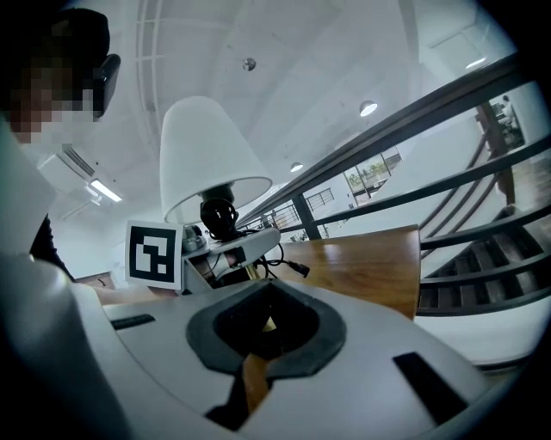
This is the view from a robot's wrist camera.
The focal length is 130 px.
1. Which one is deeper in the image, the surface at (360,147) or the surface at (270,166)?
the surface at (270,166)
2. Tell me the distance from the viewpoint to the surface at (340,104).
around 3.10 m
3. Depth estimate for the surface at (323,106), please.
around 3.14 m
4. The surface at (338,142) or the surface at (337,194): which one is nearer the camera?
the surface at (338,142)
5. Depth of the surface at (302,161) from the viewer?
around 6.05 m
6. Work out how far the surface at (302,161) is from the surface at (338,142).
around 1.96 m
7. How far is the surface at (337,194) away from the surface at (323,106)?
around 4.66 m
